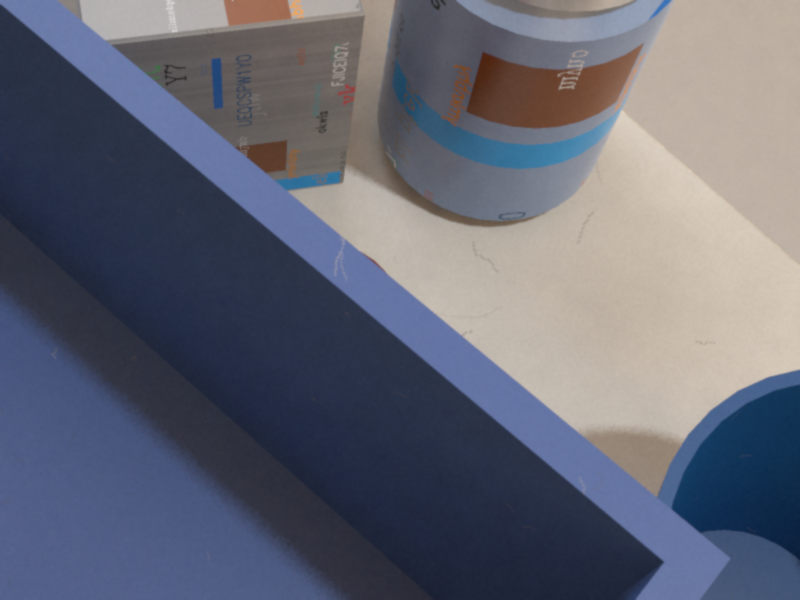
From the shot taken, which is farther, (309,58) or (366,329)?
(309,58)

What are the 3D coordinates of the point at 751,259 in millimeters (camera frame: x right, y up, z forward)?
(99, 11, 350)

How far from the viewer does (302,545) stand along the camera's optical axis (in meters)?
0.30

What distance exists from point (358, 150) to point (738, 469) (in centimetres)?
13.8

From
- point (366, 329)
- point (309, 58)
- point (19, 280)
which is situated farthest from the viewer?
point (19, 280)

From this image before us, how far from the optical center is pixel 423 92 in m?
0.30

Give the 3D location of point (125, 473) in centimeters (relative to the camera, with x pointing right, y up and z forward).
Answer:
(-6.7, -4.2, 30.3)

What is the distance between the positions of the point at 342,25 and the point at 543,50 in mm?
46

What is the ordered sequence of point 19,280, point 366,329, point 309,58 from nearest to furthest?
point 366,329
point 309,58
point 19,280

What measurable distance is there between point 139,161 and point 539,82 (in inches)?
3.90

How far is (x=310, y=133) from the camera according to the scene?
318 millimetres

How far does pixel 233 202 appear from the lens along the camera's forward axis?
0.21 metres

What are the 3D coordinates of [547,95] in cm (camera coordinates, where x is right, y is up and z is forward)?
(3.4, 4.7, 28.5)

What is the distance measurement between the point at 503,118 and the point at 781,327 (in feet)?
0.35

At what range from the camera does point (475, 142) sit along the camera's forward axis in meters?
0.31

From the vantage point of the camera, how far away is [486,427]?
199 mm

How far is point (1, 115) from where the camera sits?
0.865 feet

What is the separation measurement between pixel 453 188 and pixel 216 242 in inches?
4.53

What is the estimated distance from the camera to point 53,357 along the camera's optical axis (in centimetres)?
31.3

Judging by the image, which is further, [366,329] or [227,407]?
[227,407]

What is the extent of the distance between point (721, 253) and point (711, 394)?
43mm

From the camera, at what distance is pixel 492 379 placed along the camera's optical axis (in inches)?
7.75

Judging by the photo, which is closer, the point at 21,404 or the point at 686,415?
the point at 21,404
